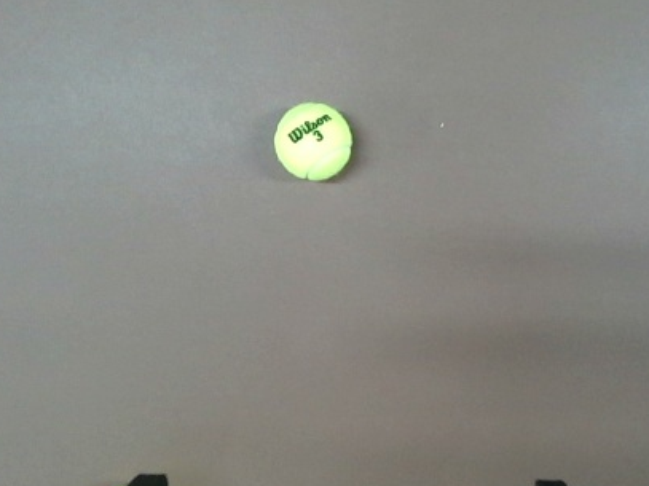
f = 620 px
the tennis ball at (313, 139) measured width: 2.6 inches
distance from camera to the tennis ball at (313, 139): 20.8 inches
